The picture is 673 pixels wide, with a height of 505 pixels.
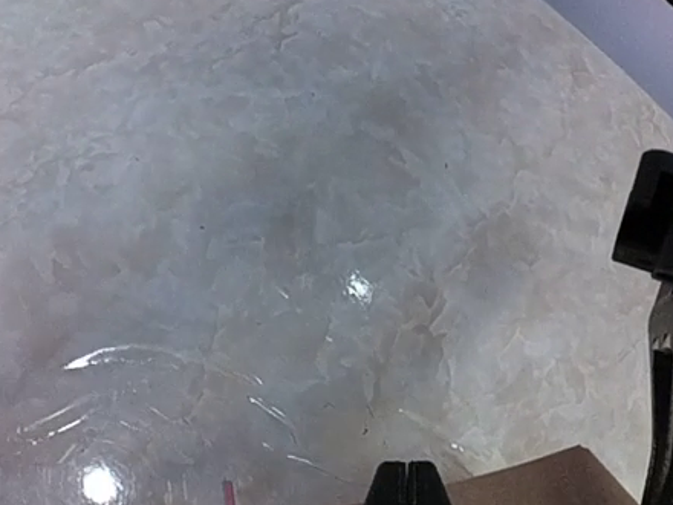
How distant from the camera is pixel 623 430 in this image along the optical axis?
29.3 centimetres

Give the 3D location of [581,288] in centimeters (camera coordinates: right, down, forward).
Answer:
(16.5, 2.6, 34.0)

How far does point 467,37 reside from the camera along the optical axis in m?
0.44

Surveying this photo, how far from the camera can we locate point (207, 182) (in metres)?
0.31

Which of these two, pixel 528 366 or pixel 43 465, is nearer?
pixel 43 465

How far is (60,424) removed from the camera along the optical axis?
232 mm

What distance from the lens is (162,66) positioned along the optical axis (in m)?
0.35

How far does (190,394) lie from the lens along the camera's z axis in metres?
0.26

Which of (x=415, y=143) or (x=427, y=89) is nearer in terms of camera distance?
(x=415, y=143)

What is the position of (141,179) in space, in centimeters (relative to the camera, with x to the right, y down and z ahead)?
(-11.6, -4.1, 30.5)

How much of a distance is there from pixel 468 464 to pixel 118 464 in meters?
0.18

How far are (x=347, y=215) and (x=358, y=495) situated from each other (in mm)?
162

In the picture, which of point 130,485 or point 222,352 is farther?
point 222,352

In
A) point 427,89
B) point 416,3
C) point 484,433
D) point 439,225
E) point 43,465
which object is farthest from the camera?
point 416,3

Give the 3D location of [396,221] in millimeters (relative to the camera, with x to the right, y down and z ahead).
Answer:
(37, -19, 331)

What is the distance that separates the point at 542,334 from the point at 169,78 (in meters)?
0.30

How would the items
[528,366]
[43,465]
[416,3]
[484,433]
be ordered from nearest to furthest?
[43,465] → [484,433] → [528,366] → [416,3]

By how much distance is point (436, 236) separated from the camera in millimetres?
333

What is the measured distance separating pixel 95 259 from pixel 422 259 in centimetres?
18.9

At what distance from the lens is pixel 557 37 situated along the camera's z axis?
19.12 inches

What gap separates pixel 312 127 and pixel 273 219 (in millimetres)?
77

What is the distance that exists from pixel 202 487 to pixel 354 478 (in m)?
0.07

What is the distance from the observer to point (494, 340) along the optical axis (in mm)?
307
